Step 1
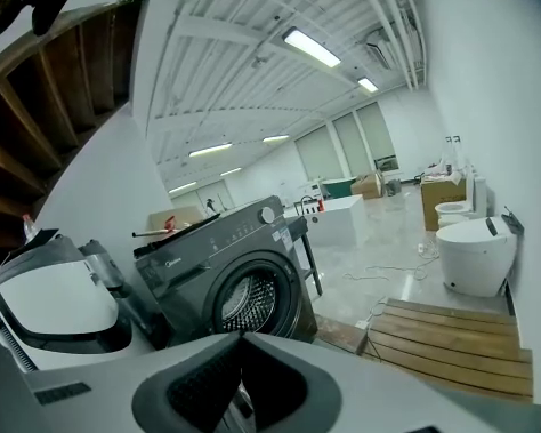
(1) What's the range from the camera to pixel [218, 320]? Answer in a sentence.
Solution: The distance from the camera to pixel [218, 320] comes out to 0.52 metres.
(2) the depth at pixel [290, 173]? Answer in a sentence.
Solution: The picture puts pixel [290, 173] at a depth of 6.20 metres.
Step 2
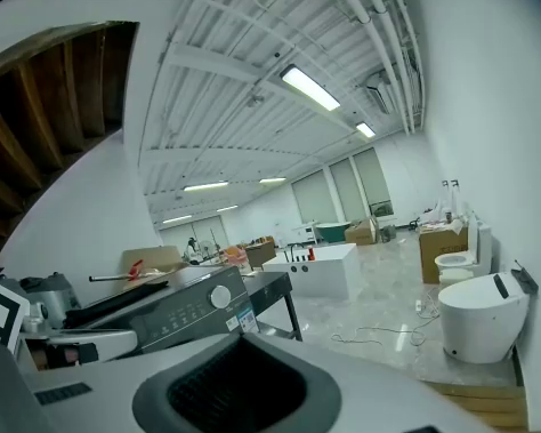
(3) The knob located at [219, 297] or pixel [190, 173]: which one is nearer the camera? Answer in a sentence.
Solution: Of the knob located at [219, 297] and pixel [190, 173], the one in front from the camera's view is the knob located at [219, 297].
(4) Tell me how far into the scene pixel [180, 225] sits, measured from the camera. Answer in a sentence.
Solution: In this image, the depth of pixel [180, 225] is roughly 4.64 metres.
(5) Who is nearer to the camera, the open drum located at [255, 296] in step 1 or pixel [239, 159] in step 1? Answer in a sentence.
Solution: From the camera's viewpoint, the closer of the open drum located at [255, 296] in step 1 and pixel [239, 159] in step 1 is the open drum located at [255, 296] in step 1.
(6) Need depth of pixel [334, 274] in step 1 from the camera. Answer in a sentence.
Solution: Pixel [334, 274] in step 1 sits 1.98 metres from the camera.
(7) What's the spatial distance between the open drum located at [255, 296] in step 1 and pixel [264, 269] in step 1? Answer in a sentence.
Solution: The open drum located at [255, 296] in step 1 and pixel [264, 269] in step 1 sit about 0.38 metres from each other.
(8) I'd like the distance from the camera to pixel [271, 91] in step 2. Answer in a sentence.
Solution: The depth of pixel [271, 91] in step 2 is 2.19 metres.
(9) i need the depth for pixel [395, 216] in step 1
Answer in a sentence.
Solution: The range from the camera to pixel [395, 216] in step 1 is 2.93 metres.
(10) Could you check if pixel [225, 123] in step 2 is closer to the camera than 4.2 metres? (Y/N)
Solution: Y.
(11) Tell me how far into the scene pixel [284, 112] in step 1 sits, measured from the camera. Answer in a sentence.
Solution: The camera is separated from pixel [284, 112] in step 1 by 4.42 metres.
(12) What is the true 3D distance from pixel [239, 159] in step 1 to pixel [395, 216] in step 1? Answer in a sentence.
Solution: The straight-line distance between pixel [239, 159] in step 1 and pixel [395, 216] in step 1 is 4.58 metres.
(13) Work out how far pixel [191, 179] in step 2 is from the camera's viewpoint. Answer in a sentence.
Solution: Pixel [191, 179] in step 2 has a depth from the camera of 3.99 metres.
